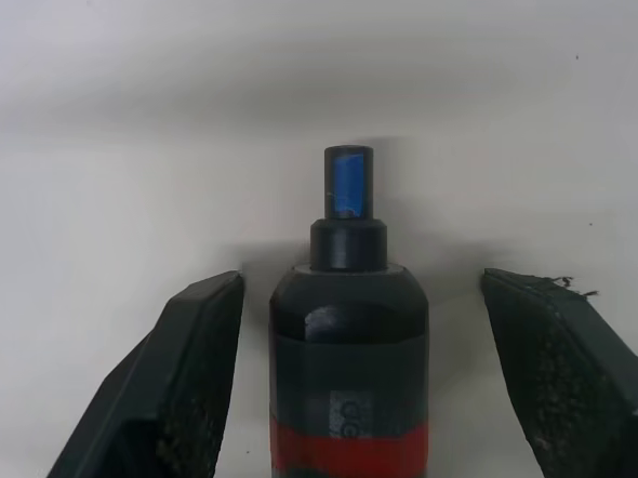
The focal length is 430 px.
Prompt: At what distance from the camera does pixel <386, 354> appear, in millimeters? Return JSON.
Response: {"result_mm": 79}

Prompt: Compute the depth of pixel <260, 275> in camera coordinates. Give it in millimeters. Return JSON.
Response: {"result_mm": 107}

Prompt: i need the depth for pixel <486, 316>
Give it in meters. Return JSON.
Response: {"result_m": 0.104}

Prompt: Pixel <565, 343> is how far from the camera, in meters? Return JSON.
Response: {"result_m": 0.066}

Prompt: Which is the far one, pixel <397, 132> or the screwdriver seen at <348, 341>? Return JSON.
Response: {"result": "pixel <397, 132>"}

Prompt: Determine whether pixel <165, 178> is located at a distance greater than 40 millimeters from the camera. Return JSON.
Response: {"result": true}

